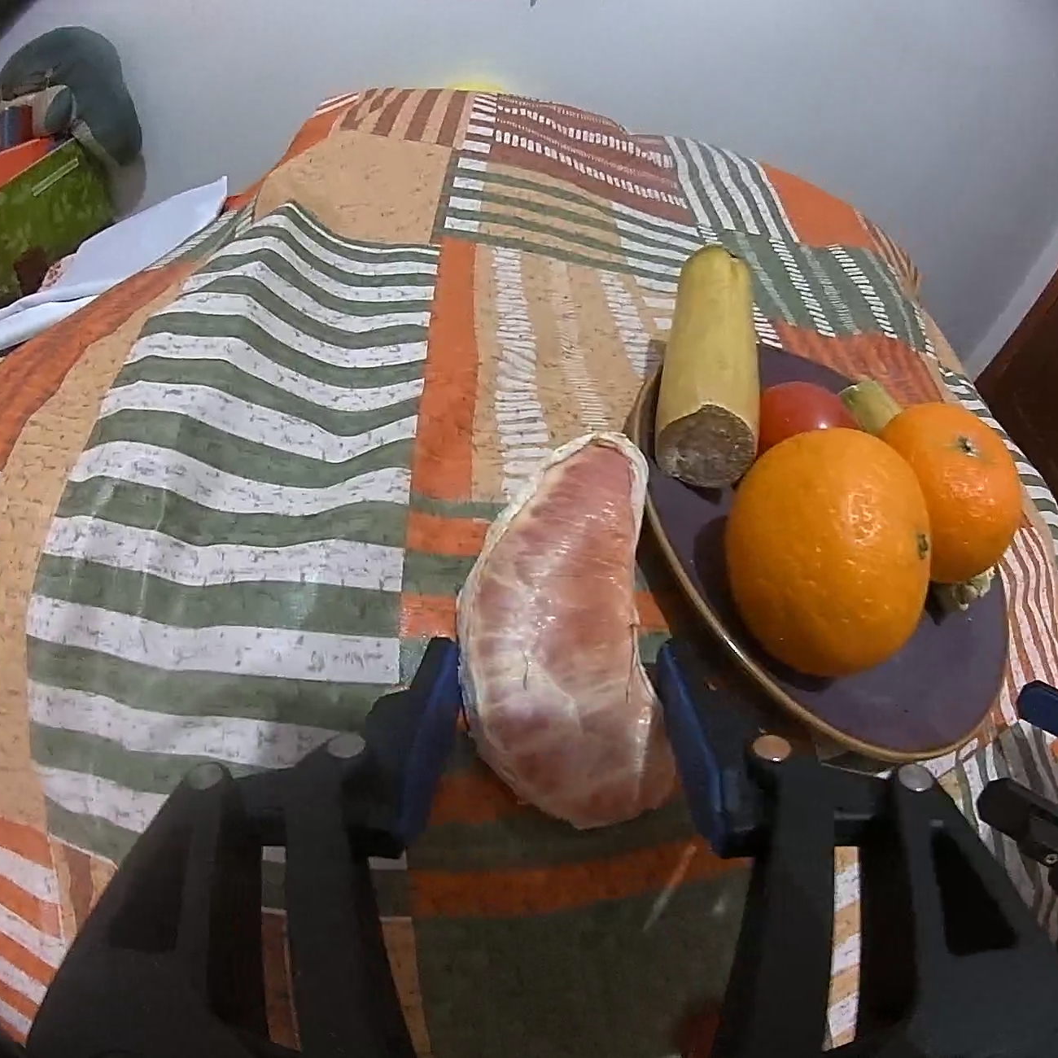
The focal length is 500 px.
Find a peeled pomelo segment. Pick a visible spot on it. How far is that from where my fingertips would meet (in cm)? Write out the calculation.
Where the fingertips would meet: at (562, 655), depth ≈ 13.1 cm
Peeled pomelo segment: at (561, 652), depth ≈ 10.5 cm
Ahead = object depth − fingertip depth = 10.5 − 13.1 = -2.6 cm
Right of the fingertips ≈ 0.0 cm
Down from the fingertips ≈ -0.8 cm
Straight-line distance = √(ahead² + right² + down²) = √((-2.6)² + 0.0² + (-0.8)²) = 2.7 cm
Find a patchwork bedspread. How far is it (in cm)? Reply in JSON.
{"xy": [236, 489], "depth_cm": 12.5}
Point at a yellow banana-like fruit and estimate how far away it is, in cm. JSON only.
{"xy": [708, 367], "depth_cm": 14.7}
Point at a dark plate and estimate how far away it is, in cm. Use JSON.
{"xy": [911, 701], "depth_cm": 13.4}
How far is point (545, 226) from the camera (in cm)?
27.6
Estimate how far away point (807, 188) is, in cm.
39.9
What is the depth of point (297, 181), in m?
0.215
